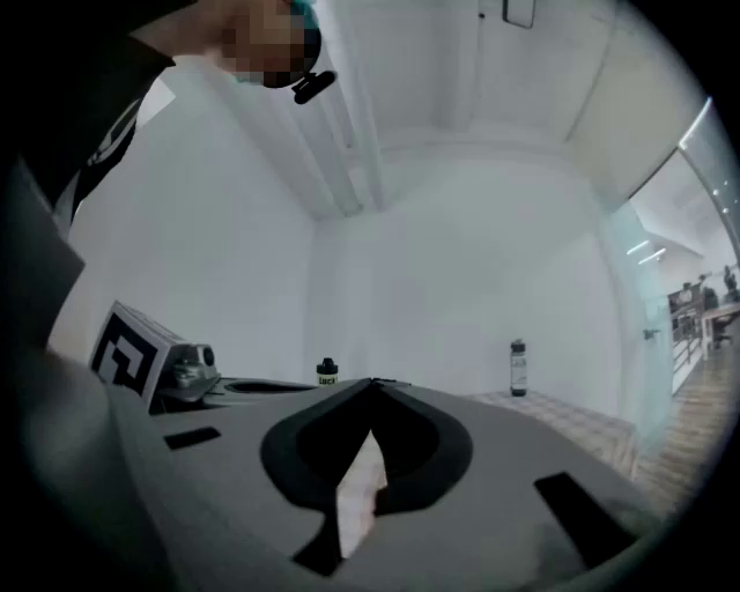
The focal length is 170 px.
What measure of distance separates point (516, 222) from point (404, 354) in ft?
2.441

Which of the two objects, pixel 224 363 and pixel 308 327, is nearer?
pixel 224 363

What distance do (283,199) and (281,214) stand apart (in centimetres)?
9.4

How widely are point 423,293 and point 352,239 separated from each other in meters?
0.420

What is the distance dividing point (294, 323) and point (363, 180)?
0.792 metres

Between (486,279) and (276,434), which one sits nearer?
(276,434)

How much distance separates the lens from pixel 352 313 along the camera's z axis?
0.807 m

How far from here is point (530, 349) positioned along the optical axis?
1.777 ft

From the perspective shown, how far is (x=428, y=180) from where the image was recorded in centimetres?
70.0

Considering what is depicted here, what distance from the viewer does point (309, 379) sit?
84.7cm

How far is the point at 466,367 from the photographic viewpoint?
0.631m

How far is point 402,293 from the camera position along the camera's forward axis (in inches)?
28.74

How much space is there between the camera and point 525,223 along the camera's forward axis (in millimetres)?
561

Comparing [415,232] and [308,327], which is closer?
[415,232]

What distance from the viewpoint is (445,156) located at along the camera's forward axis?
0.672 meters

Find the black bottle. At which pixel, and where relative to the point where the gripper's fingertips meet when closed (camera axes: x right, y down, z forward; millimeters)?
(326, 374), offset (-145, 225, 441)

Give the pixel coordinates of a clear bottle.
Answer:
(519,368)

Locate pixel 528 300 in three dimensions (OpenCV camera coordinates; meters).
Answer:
(0.632, 0.032, 0.556)

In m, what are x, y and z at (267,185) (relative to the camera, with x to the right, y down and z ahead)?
(-0.502, -0.517, 0.692)
